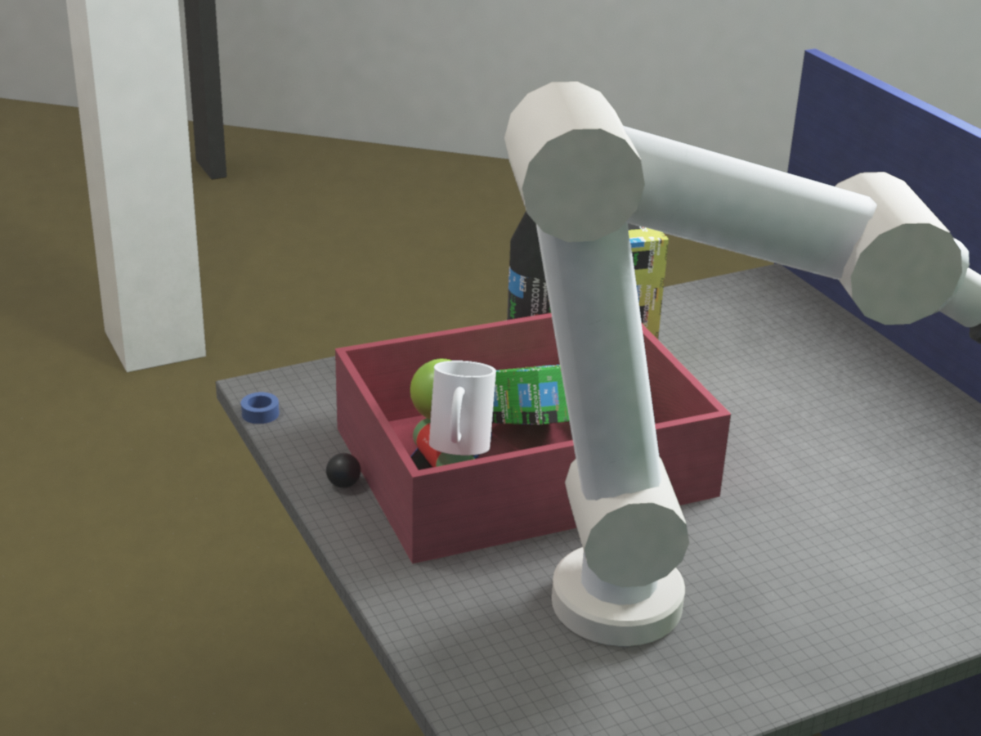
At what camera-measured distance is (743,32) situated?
4.35 m

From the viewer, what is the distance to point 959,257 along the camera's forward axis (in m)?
1.39

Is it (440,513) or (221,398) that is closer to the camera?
(440,513)

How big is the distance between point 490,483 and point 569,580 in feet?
0.47

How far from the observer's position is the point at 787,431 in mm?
1937

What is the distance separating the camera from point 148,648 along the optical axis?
267.4cm

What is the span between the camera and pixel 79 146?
15.451 feet

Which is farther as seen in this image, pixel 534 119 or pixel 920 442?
pixel 920 442

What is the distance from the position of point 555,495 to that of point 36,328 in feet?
7.67

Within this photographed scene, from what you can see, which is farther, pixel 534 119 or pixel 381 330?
pixel 381 330

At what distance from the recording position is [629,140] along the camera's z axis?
4.292ft

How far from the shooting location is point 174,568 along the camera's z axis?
2876 mm

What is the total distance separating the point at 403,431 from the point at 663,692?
555mm

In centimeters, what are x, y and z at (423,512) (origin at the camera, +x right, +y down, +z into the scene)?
(-7.5, 16.1, 164.0)

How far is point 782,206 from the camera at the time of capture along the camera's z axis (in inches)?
53.56

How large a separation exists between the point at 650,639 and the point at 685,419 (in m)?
0.29

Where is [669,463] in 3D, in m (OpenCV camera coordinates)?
(0.214, 0.113, 1.745)
